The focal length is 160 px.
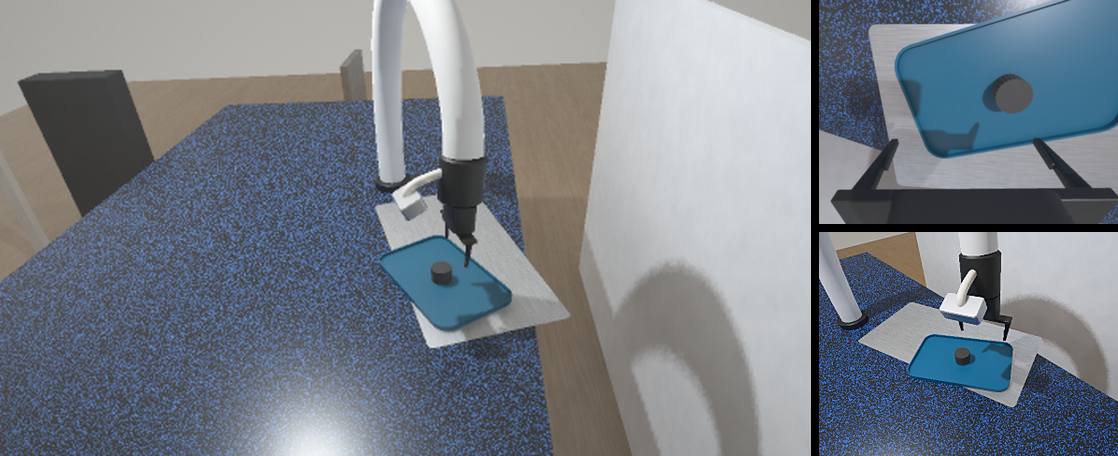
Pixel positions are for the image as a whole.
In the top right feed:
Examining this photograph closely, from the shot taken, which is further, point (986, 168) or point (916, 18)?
point (986, 168)

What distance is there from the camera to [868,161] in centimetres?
60.0

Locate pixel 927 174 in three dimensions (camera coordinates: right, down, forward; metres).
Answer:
(-0.066, 0.102, 0.256)

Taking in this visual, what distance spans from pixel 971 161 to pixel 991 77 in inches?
5.11

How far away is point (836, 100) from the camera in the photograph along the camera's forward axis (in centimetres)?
20.1

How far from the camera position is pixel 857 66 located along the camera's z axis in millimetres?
185

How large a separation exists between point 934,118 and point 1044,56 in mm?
147

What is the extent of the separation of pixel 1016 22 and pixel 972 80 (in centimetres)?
7.2

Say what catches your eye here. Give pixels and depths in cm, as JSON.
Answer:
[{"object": "tray", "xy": [1036, 48], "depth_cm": 18.0}, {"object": "cap", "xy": [1012, 93], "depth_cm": 17.2}]

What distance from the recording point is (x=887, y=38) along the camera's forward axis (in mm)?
173

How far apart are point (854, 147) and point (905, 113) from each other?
0.592 m

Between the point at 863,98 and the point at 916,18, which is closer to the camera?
the point at 916,18

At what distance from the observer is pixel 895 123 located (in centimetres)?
21.7

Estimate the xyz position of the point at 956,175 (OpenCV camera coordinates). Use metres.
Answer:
(-0.021, 0.102, 0.257)

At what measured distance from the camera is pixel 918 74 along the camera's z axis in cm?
18.7

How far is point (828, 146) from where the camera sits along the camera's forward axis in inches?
22.85

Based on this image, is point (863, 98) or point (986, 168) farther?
point (986, 168)

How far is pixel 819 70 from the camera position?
0.185 m
